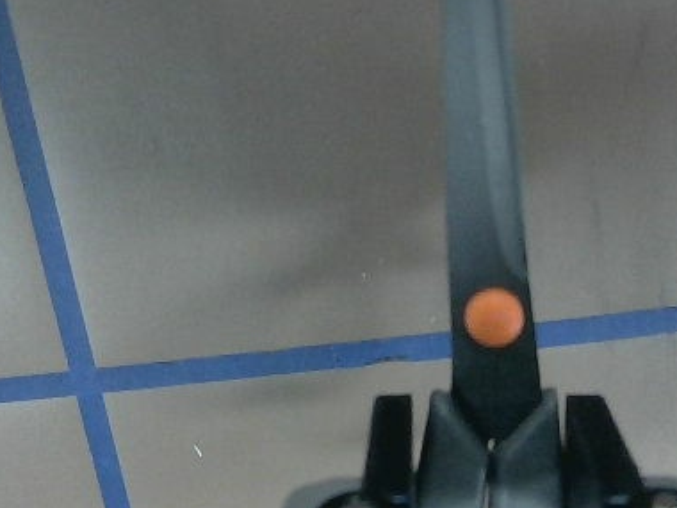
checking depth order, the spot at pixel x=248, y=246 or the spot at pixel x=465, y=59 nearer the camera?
the spot at pixel x=465, y=59
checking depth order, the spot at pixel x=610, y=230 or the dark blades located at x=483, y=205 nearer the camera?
the dark blades located at x=483, y=205
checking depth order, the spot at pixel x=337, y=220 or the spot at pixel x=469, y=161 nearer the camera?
the spot at pixel x=469, y=161
